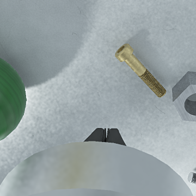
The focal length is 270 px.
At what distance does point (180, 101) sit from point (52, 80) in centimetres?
9.9

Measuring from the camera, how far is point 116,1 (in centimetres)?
16.6

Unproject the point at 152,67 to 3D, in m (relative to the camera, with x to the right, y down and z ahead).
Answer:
(0.039, -0.022, 0.189)

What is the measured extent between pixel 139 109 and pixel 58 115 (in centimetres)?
7.0

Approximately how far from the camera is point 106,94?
8.31 inches

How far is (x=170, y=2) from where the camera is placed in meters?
0.159

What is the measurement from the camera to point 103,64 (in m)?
0.195

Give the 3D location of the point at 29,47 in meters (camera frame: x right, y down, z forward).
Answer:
(-0.049, -0.037, 0.198)

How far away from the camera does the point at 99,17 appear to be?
0.571 ft

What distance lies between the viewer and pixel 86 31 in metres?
0.182

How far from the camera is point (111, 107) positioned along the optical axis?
0.219 meters

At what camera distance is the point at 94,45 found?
18.7 centimetres
